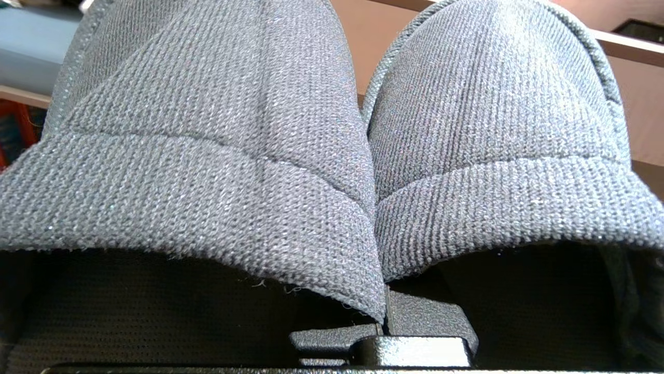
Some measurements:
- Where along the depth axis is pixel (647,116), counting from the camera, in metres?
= 0.55
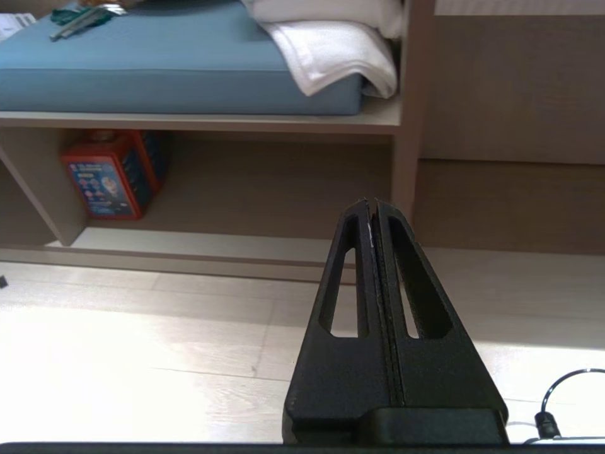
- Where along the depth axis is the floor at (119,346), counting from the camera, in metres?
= 0.91
